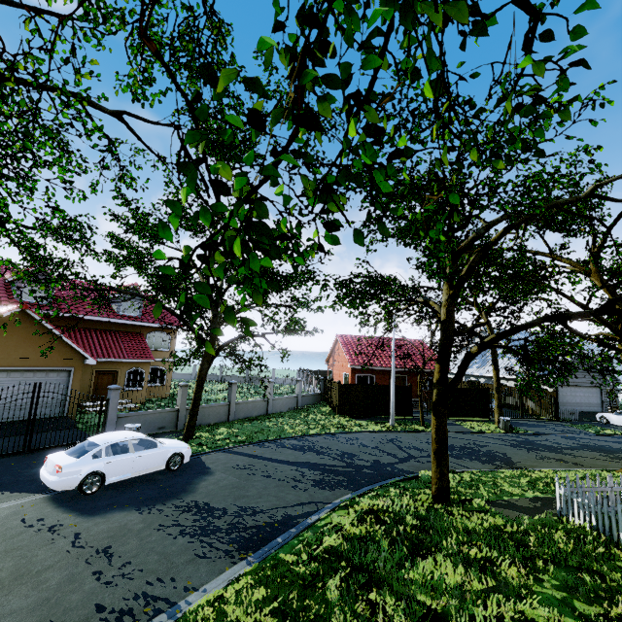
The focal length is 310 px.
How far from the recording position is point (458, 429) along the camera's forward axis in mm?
21922

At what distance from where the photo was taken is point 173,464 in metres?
11.6

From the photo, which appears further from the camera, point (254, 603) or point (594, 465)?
point (594, 465)

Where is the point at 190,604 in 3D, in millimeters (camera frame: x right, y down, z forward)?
(-2175, 5267, 5590)

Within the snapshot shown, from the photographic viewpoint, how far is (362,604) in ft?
18.5

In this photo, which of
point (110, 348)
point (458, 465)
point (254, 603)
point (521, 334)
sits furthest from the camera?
point (521, 334)

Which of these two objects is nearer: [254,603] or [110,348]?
[254,603]

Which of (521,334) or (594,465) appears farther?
(521,334)

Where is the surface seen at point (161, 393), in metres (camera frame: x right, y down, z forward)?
(-13.07, 7.20, 27.25)

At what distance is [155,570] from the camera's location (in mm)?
6340

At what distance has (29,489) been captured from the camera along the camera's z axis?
9.52 m

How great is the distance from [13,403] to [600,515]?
23192mm

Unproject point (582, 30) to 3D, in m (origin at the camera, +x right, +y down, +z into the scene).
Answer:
(1.72, -1.78, 1.97)

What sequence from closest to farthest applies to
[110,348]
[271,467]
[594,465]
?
[271,467], [594,465], [110,348]

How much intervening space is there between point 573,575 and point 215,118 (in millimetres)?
10126

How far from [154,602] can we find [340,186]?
11.7 metres

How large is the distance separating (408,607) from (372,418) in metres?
18.7

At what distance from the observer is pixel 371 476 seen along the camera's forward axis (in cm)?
1216

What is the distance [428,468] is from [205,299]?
14.3 meters

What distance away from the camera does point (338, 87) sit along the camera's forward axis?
186 cm

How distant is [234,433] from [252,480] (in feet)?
19.7

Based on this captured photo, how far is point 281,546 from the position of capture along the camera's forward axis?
7418mm

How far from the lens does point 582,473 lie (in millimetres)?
13430
